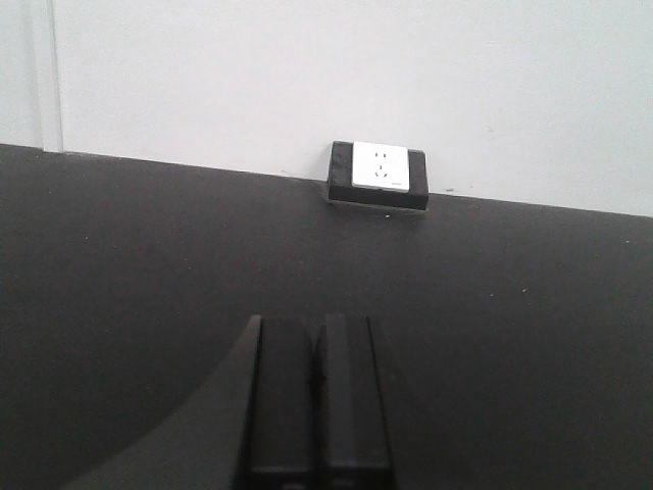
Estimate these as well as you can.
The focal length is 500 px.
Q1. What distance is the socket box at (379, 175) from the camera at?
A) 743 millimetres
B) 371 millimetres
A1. A

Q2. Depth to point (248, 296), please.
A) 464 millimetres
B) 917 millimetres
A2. A

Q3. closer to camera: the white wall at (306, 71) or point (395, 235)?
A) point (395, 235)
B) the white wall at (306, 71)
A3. A

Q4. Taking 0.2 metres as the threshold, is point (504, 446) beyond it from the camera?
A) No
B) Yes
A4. B

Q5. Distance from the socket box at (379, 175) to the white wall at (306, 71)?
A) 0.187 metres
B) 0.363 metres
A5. A

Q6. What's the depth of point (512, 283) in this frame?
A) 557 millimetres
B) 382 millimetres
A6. A

